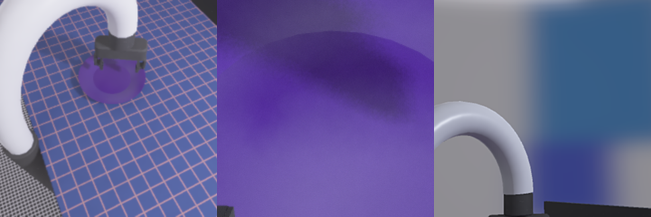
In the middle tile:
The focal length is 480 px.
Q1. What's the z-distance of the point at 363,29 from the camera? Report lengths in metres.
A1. 0.160 m.

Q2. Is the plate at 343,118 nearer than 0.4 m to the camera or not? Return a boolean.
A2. True

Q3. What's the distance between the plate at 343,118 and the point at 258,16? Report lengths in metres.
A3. 0.046 m.

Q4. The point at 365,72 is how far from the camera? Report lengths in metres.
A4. 0.166 m.

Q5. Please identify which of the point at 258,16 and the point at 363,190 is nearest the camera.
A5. The point at 258,16.

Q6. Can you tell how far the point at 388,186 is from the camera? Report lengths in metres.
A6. 0.182 m.

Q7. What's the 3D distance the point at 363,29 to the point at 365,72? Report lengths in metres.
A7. 0.015 m.

